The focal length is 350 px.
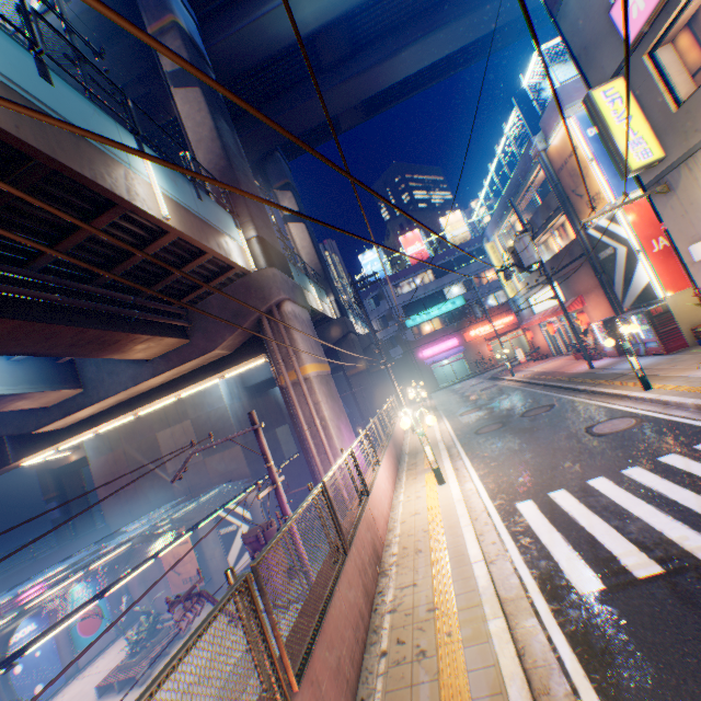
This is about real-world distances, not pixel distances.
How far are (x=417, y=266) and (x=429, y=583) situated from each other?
42.6m

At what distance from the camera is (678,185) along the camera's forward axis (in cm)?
900

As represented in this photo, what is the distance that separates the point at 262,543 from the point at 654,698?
7386mm

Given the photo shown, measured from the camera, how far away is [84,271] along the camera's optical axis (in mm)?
10000

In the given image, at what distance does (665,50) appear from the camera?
8.50 m

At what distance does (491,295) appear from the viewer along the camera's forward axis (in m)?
43.9

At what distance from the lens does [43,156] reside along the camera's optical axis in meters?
6.22

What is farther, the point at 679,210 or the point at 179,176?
the point at 179,176

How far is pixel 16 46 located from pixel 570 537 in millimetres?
13311

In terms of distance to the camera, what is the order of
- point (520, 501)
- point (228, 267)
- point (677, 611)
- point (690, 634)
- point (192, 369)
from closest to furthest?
point (690, 634) → point (677, 611) → point (520, 501) → point (228, 267) → point (192, 369)

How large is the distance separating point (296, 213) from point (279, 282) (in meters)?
11.2

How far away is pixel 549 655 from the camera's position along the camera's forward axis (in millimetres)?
4027

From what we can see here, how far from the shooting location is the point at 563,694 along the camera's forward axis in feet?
11.7

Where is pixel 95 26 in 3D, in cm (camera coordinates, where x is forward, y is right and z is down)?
(1653, -1201, -1527)

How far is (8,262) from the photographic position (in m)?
8.39

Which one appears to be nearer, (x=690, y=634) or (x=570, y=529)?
(x=690, y=634)

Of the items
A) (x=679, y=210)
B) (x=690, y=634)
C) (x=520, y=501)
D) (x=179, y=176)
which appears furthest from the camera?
(x=179, y=176)

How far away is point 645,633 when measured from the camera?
3854 mm

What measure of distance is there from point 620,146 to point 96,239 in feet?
45.8

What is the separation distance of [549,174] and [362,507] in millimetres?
19614

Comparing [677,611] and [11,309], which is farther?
[11,309]

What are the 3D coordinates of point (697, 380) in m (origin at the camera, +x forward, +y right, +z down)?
(10.32, 10.21, 0.89)

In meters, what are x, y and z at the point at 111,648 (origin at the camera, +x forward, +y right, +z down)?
(22.47, -15.34, 19.13)
